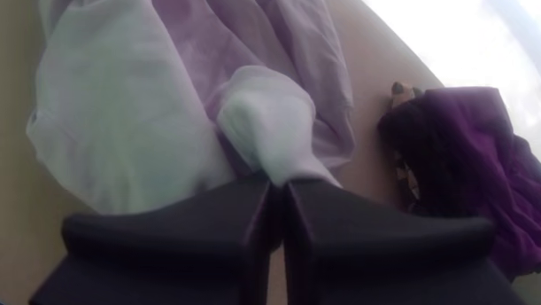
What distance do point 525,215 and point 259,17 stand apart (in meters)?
0.357

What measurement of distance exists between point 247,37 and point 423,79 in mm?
322

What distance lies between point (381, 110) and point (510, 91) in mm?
482

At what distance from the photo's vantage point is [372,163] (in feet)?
1.113

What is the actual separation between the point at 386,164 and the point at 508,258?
18.7 centimetres

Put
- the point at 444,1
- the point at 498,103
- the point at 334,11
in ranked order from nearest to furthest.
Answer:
the point at 498,103, the point at 334,11, the point at 444,1

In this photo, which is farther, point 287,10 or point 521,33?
point 521,33

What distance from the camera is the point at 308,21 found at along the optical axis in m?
0.301

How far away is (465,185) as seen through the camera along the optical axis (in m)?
0.280

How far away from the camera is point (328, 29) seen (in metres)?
0.301

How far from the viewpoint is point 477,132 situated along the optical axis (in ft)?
0.974

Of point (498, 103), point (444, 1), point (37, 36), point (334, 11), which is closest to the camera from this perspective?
point (37, 36)

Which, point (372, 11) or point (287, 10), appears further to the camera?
point (372, 11)

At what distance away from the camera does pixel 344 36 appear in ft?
1.323

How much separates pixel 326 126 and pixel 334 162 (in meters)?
0.036

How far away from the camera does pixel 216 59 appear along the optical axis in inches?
10.92

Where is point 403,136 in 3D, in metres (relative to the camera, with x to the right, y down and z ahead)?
(0.153, -0.014, 0.330)

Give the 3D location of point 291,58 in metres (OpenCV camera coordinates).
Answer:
(0.022, -0.097, 0.303)

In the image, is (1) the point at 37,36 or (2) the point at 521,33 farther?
(2) the point at 521,33

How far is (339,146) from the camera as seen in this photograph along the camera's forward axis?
0.970 ft

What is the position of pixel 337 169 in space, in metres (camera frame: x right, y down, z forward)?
(0.067, 0.018, 0.302)

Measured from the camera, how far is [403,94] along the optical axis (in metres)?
0.364

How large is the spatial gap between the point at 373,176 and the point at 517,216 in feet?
0.566
